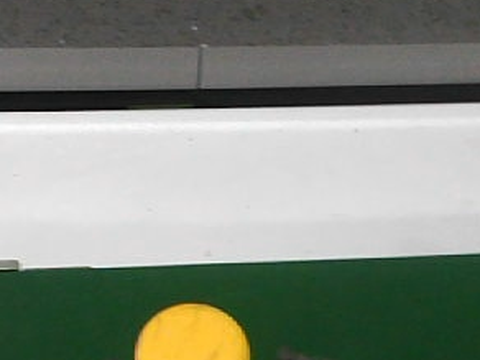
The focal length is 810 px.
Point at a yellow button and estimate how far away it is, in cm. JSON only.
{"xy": [191, 349], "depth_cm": 28.2}
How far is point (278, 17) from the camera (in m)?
0.473
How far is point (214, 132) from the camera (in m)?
0.524
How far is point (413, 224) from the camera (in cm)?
48.8
